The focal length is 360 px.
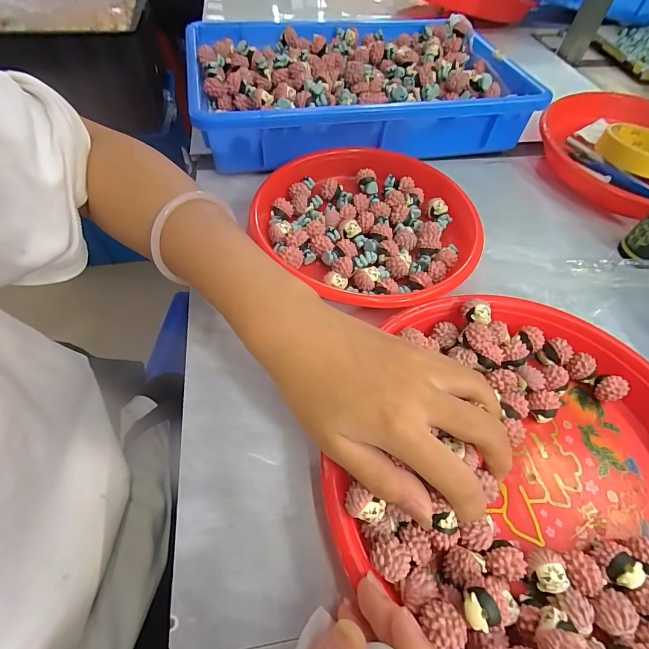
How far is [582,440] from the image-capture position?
0.235m

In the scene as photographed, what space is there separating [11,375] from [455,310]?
297 mm

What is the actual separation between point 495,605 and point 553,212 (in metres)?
0.371

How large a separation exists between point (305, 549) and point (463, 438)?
10.7 centimetres

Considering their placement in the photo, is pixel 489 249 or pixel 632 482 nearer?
pixel 632 482

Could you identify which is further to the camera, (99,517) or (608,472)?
(99,517)

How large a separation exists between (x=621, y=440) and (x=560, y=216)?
0.794 ft

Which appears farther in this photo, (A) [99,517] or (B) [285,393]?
(A) [99,517]

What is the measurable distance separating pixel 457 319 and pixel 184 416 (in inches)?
8.04

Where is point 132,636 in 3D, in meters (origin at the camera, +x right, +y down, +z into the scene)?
(-0.151, 0.246, 0.276)

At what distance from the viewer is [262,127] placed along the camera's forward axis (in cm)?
33.5

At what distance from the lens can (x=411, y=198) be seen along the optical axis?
350 mm

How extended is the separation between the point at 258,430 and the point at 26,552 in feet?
0.524

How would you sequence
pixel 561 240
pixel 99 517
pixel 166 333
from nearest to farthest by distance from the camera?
pixel 99 517, pixel 561 240, pixel 166 333

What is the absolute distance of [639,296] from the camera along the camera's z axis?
311 mm

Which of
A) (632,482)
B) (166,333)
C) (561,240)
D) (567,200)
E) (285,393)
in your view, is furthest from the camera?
(166,333)

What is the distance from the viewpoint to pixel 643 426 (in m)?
0.238

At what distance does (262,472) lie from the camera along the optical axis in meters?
0.217

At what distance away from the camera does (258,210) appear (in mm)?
337

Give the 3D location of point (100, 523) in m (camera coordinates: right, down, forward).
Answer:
(-0.165, 0.148, 0.263)

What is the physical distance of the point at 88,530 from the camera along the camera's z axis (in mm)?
255

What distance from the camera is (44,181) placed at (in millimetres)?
215

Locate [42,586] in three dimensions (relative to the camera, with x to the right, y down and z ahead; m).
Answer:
(-0.174, 0.163, 0.219)
